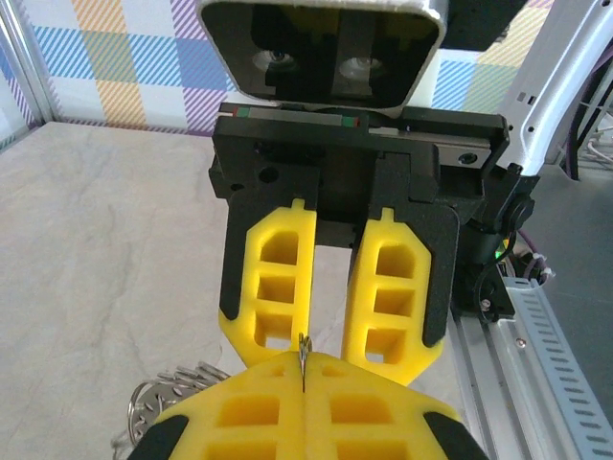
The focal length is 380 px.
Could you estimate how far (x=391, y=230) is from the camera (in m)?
0.105

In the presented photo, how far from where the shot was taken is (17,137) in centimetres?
71.7

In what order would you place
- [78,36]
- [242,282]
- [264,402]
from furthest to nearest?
[78,36]
[242,282]
[264,402]

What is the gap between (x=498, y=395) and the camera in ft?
1.160

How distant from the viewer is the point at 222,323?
10.4 centimetres

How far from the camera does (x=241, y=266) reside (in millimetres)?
106

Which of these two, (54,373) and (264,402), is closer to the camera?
(264,402)

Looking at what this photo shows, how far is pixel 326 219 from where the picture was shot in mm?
148

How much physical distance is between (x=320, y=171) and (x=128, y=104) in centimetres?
76.3

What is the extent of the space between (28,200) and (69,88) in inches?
12.66

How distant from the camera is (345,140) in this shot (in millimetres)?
112

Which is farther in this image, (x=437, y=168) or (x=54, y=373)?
(x=54, y=373)

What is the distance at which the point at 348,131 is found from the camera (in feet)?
0.372

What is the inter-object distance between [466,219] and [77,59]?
81.7 cm

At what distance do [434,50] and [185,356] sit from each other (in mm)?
362

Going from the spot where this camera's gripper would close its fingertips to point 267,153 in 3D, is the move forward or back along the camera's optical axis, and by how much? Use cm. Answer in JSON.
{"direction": "forward", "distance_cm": 2.5}

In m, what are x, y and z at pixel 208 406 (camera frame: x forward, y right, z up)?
(0.067, -0.017, -0.032)

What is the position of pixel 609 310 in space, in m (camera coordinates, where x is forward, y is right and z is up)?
(0.440, 0.365, -0.093)

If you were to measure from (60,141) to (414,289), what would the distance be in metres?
0.767

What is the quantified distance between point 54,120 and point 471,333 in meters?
0.863

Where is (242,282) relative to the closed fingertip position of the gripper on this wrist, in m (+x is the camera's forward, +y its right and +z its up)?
(0.012, -0.017, 0.021)

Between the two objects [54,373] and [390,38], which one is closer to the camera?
[390,38]

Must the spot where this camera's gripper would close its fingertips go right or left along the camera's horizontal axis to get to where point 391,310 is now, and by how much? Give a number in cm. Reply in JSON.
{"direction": "right", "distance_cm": 2.6}

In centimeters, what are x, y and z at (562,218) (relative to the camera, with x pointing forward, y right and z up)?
(57.5, 40.4, 1.9)

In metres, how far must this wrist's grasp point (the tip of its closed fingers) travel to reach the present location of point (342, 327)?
0.321

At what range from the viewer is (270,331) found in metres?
0.111

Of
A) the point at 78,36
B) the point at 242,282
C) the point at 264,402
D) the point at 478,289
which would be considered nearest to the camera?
the point at 264,402
